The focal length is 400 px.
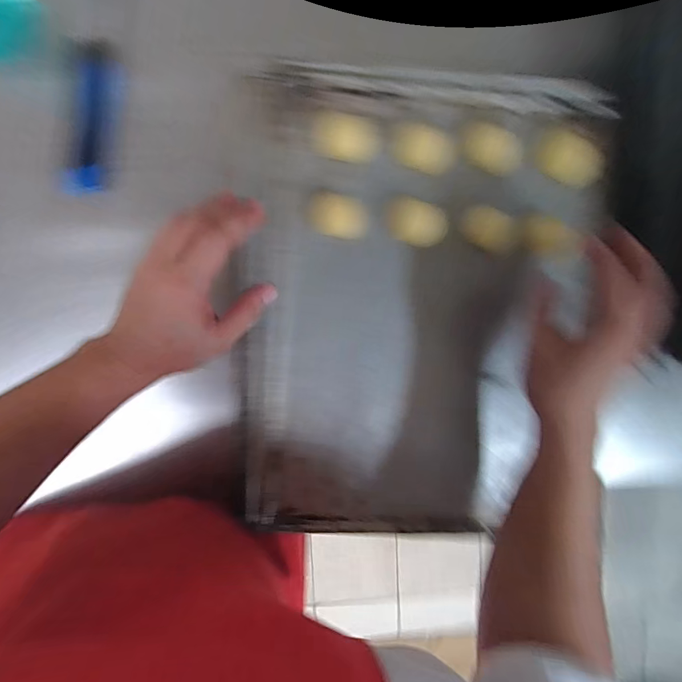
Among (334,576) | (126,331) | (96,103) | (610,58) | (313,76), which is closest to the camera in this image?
(126,331)

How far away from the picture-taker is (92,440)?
58.3 cm

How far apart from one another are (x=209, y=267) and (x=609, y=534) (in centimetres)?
195.2

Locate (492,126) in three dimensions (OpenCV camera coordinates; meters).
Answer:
(0.144, -0.204, 0.381)

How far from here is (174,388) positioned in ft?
2.12

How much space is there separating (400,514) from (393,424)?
0.348ft

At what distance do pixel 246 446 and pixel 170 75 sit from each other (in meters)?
0.42

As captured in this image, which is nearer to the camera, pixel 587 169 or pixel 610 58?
pixel 587 169

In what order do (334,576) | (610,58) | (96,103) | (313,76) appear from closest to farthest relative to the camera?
(313,76), (96,103), (610,58), (334,576)

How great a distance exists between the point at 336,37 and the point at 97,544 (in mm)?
603

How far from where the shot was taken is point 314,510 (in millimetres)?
424

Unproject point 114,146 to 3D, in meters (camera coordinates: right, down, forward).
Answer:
(-0.249, -0.214, 0.440)

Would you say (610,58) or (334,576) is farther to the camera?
(334,576)

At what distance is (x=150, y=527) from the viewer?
0.40 m

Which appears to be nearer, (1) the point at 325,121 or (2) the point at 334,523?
(1) the point at 325,121

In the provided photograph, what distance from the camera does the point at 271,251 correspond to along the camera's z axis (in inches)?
15.51

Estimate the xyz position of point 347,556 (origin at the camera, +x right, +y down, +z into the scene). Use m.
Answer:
(0.011, 0.370, 0.686)

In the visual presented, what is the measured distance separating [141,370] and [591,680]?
397 mm

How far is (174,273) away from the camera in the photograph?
28.5 centimetres

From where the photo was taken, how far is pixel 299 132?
1.257 feet

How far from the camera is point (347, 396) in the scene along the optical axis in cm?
41.8

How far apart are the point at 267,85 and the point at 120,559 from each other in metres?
0.45

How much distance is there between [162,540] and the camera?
0.38 metres
